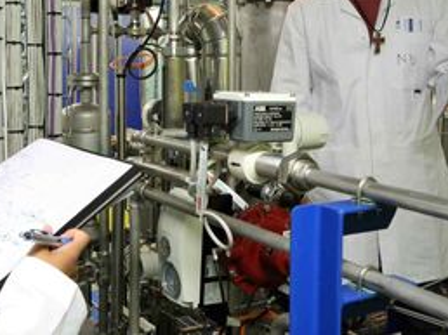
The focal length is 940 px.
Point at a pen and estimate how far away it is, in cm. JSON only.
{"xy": [44, 238], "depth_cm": 149.9}
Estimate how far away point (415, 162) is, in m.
2.235
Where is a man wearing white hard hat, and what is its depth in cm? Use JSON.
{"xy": [379, 75], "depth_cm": 225.4}
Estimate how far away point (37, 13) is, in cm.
199.8
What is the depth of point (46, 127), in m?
2.075
